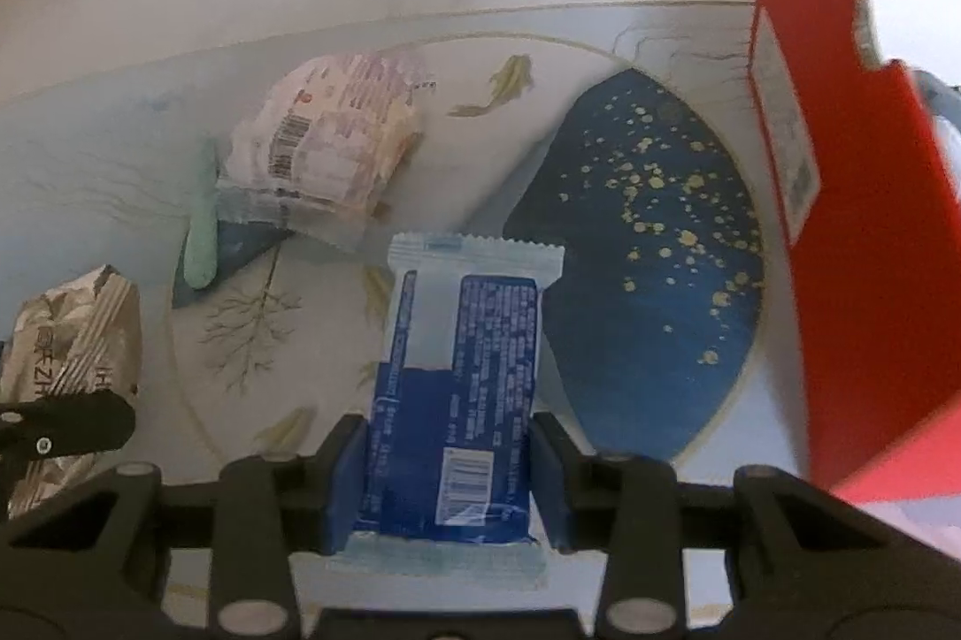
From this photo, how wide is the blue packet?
I'd estimate 1.4 in.
